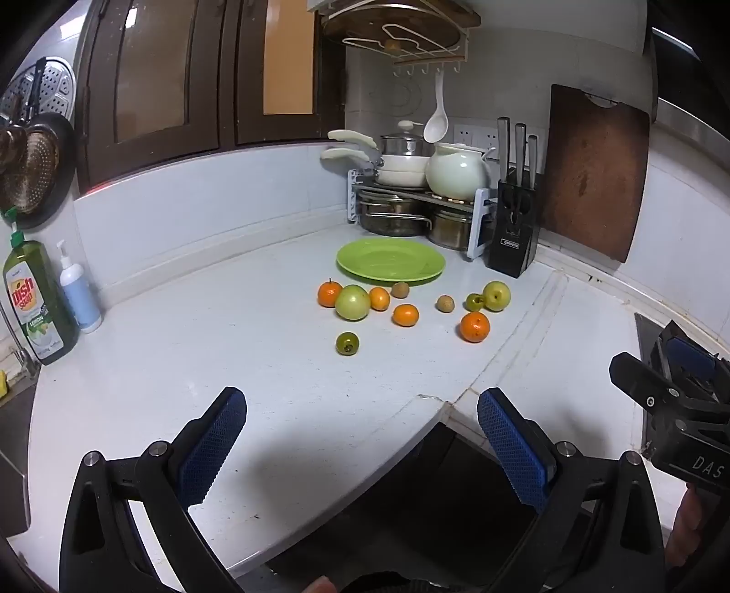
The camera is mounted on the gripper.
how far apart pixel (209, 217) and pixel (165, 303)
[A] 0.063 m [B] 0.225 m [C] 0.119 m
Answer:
B
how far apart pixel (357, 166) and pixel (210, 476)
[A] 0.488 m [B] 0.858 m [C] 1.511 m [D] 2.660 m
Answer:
B
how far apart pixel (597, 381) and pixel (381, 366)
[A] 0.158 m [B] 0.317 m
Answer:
B
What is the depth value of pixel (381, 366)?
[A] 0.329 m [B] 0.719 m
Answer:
A
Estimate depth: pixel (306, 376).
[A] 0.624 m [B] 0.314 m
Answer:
B
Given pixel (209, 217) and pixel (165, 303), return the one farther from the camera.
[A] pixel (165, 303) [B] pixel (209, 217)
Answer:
B
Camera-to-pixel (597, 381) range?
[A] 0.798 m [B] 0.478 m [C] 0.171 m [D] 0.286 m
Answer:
D
